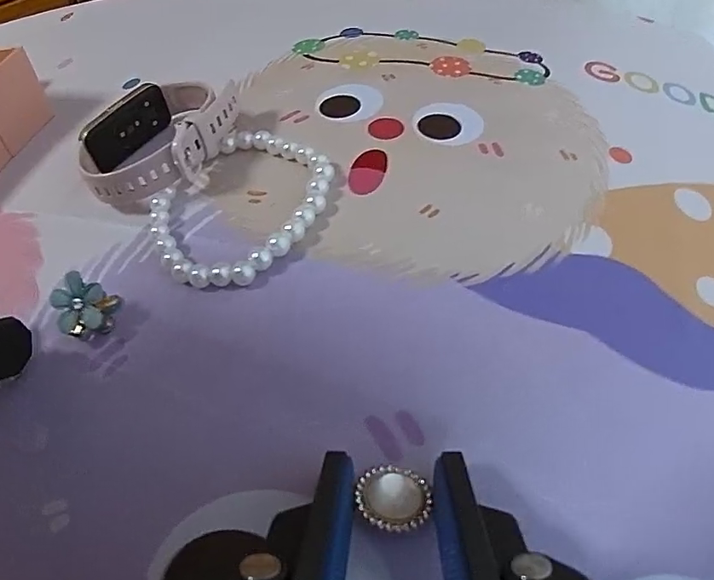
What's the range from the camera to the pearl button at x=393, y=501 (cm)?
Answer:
12.0 centimeters or so.
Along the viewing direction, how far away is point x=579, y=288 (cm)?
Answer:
Depth: 15.5 centimeters.
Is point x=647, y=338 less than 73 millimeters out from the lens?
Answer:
No
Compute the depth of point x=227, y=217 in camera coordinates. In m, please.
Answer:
Maybe 0.184 meters.
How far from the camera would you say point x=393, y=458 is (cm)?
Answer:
It's roughly 12.9 centimeters from the lens.
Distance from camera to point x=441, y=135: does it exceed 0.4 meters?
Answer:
No
